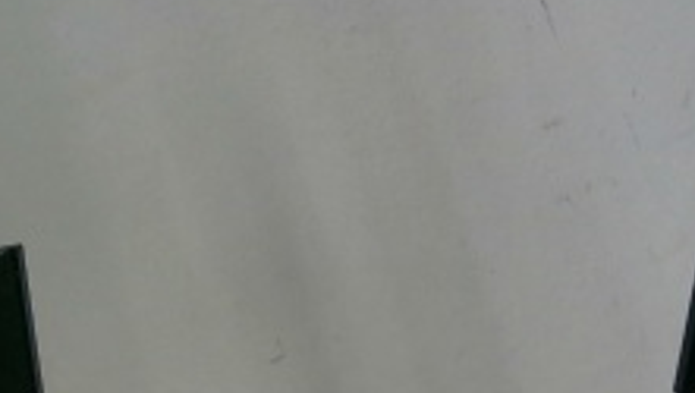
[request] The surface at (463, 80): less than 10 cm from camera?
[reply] No
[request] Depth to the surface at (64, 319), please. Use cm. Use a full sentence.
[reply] Relative to the camera, the surface at (64, 319) sits at a depth of 22.8 cm.
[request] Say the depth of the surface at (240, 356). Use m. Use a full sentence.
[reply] The depth of the surface at (240, 356) is 0.237 m.
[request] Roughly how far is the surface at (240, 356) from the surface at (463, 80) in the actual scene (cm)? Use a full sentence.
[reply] The surface at (463, 80) lies at a distance from the surface at (240, 356) of about 12.8 cm.
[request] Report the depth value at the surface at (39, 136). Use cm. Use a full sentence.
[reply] The surface at (39, 136) is at a depth of 23.2 cm.
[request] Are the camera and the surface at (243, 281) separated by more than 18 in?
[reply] No
